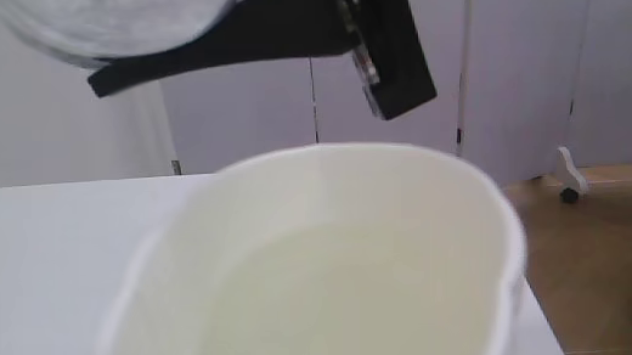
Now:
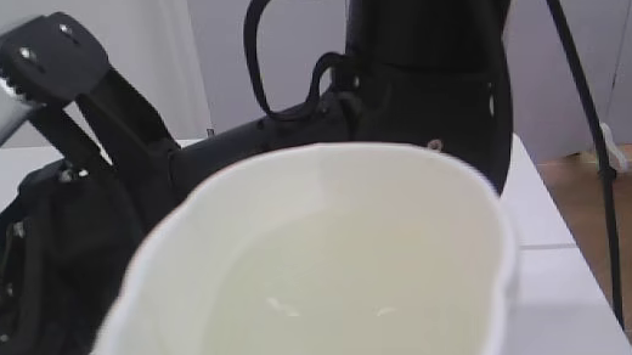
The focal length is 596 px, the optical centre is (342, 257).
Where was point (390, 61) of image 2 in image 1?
moved
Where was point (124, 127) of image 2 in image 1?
moved
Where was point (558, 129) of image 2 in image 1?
[519, 154]
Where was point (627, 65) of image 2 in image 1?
[583, 91]
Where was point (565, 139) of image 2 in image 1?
[527, 163]
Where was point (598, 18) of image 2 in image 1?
[553, 47]
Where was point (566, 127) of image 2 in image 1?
[527, 151]
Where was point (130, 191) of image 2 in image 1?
moved
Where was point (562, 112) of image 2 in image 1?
[522, 137]
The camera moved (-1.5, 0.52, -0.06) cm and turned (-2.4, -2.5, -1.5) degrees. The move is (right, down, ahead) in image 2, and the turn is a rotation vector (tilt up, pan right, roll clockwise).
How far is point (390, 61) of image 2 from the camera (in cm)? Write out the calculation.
Match in image 1: it moved, so can't triangulate
Estimated depth ≈ 22.6 cm
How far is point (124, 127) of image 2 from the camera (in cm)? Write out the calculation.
Match in image 1: it moved, so can't triangulate
Estimated depth ≈ 22.2 cm
